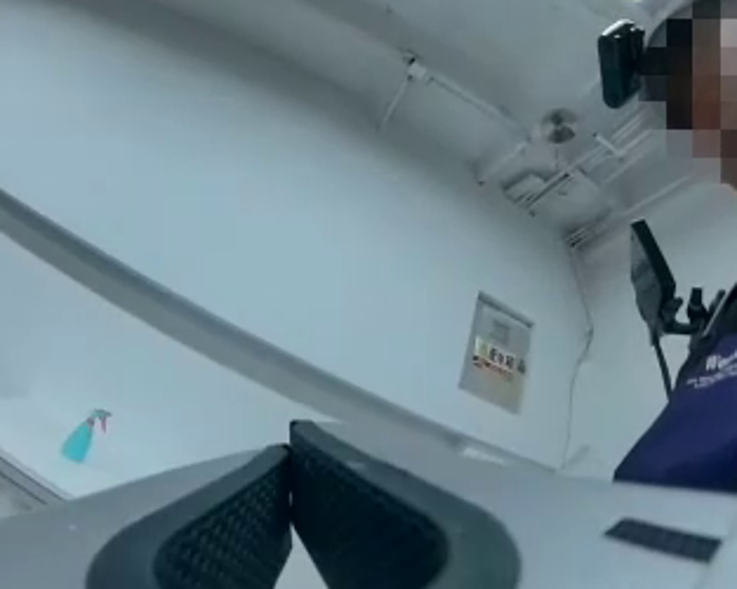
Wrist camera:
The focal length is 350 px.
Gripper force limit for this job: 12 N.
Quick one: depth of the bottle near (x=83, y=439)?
~0.89 metres
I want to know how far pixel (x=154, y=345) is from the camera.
~1.33 metres
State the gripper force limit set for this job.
The gripper force limit is 12 N.
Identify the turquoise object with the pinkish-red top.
It is a spray bottle.
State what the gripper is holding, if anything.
Nothing; it's empty.
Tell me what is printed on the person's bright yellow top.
The top is dark purple-blue, with white lettering.
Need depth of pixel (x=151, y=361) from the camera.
~1.31 metres
